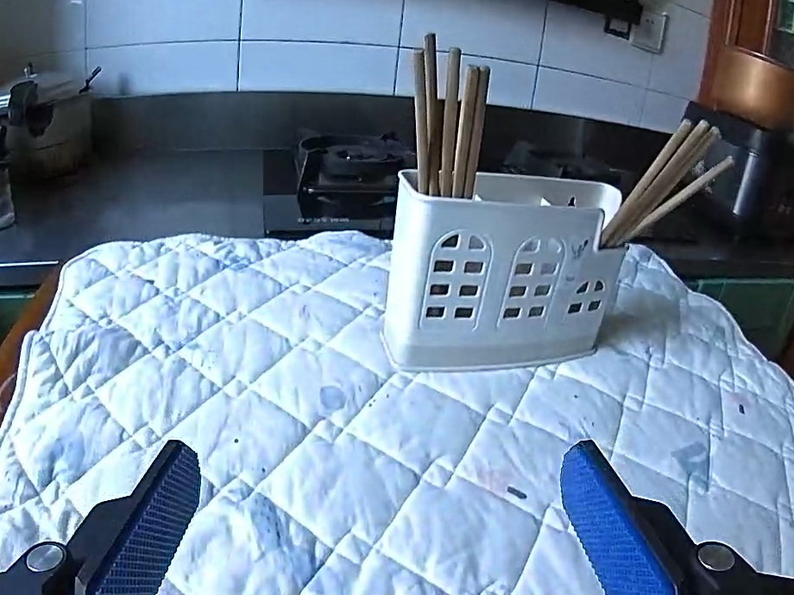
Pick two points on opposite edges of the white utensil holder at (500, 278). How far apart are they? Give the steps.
True size ≈ 15.6 cm
Opposite edges: (501, 367), (508, 174)
Size in pixels = √((508 − 501)² + (367 − 174)²) = 193 px
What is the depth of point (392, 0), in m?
0.960
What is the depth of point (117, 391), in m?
0.353
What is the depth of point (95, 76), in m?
0.907
